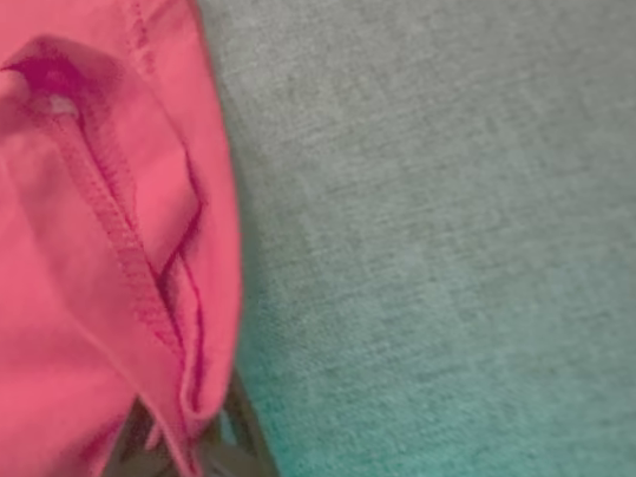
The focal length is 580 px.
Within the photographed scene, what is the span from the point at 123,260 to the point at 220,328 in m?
0.023

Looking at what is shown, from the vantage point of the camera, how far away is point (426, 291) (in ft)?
0.375

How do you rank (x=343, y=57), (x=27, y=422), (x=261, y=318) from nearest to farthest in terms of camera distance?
(x=27, y=422) → (x=261, y=318) → (x=343, y=57)

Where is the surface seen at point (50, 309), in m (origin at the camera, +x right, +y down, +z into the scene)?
(-0.050, 0.013, 0.102)

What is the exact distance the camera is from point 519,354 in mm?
108

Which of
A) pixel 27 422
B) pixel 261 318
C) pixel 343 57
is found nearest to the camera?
pixel 27 422

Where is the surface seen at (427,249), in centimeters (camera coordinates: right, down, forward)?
(2.0, 0.3, 11.8)

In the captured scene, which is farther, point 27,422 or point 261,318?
point 261,318

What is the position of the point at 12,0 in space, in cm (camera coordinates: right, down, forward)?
(-8.4, -6.7, 15.7)

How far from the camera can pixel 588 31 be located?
13.9 cm

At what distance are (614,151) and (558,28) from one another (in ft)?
0.105

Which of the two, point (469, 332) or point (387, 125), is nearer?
point (469, 332)

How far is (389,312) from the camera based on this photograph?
0.113m

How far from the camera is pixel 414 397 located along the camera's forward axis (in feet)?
0.347

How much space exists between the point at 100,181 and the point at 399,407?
0.071 meters

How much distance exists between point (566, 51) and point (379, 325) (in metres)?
0.070

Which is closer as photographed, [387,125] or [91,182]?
[91,182]

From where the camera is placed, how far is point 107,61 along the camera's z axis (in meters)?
0.123

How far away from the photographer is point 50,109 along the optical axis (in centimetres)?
12.3

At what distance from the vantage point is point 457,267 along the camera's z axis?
11.6 centimetres

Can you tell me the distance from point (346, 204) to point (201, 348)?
0.046 m

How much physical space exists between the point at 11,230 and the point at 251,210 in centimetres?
5.1

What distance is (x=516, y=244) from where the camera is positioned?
4.62 inches
